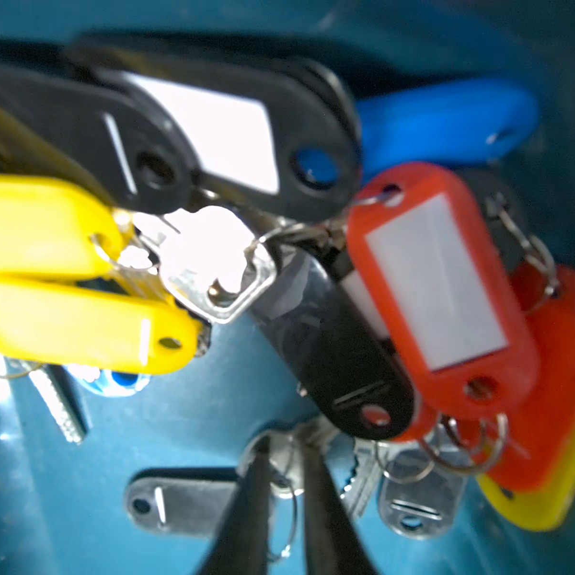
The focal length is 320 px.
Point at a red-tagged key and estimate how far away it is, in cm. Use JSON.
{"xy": [455, 376], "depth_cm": 6.1}
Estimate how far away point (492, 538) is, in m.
0.08
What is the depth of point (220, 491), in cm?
9.8
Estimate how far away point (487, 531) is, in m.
0.09
